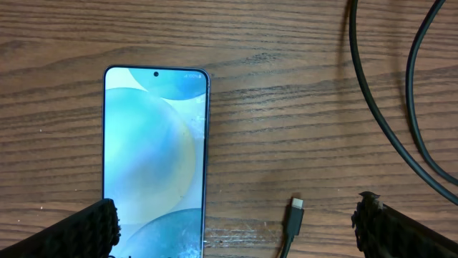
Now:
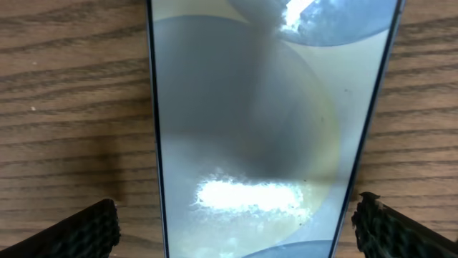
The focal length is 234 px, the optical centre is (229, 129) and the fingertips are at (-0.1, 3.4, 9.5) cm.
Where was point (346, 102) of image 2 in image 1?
[193, 125]
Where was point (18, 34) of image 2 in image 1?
[43, 95]
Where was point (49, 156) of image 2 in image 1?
[42, 157]
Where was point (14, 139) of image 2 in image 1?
[26, 147]
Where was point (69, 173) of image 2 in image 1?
[51, 168]
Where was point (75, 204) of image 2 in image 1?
[50, 189]
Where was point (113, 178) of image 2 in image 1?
[77, 171]
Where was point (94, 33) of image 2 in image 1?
[79, 94]
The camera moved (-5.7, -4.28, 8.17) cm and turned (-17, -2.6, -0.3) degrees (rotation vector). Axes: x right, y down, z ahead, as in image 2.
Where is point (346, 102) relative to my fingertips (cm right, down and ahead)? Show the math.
In image 1: (193, 125)
Lens distortion: small
With the camera's turn undone = (193, 125) rotated by (17, 2.6, 0.3) degrees = (203, 53)
Parallax in x = 203 - 346 = -143 px
Pixels from centre = 203 - 229 = -26 px
Depth = (focal length * move right - pixels from centre * move ahead) / parallax = (234 * (-5.7) - (-26) * 8.17) / (-143) = (-1333.8 - (-212.42)) / (-143) = -1121.38 / (-143) = 7.8 cm
Right of the camera = (x - centre x) * depth / focal length = (346 - 229) * 7.8 / 234 = 3.9 cm
Down from the camera = (y - centre y) * depth / focal length = (102 - 129) * 7.8 / 234 = -0.9 cm
From the fingertips = (right, down, depth) - fingertips = (3.9, -0.9, 7.8) - (-0.1, 3.4, 9.5) = (4.0, -4.3, -1.7) cm
Between the fingers? no
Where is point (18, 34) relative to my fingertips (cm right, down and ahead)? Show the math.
In image 1: (43, 95)
Lens distortion: small, but the shift is too small to rely on once the turn is undone
Depth: about 7.9 cm
Right of the camera = (x - centre x) * depth / focal length = (18 - 229) * 7.9 / 234 = -7.1 cm
Down from the camera = (y - centre y) * depth / focal length = (34 - 129) * 7.9 / 234 = -3.2 cm
From the fingertips = (right, down, depth) - fingertips = (-7.1, -3.2, 7.9) - (-0.1, 3.4, 9.5) = (-7.0, -6.6, -1.6) cm
Between the fingers? no
